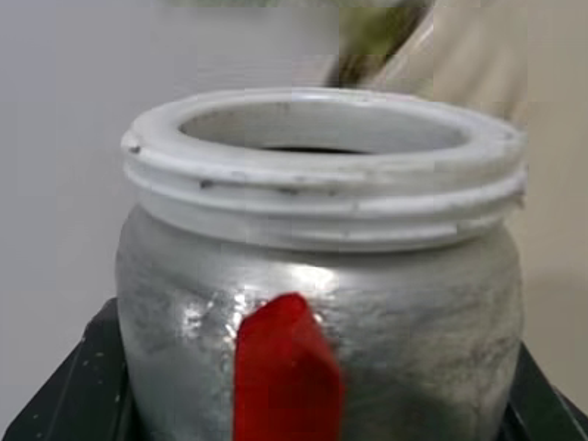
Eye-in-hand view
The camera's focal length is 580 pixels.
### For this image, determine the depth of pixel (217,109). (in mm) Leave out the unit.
77

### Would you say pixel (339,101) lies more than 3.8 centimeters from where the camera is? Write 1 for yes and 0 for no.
1

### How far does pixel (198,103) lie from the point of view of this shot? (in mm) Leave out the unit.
76

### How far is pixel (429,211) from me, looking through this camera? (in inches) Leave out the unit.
2.3

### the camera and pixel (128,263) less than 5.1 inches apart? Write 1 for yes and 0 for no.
1

